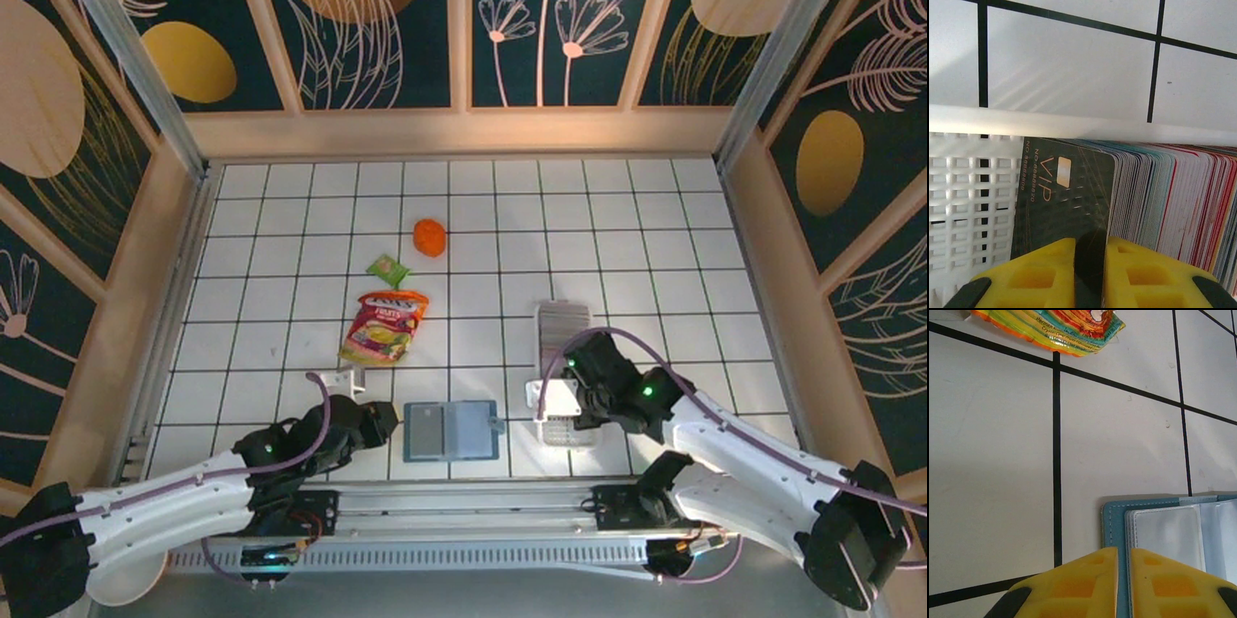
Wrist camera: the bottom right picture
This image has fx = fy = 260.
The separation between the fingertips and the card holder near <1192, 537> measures seventy-nine millimetres.
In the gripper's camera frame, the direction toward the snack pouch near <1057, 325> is up.
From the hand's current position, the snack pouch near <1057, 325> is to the left.
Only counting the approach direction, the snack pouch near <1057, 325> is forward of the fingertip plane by forty-five millimetres.
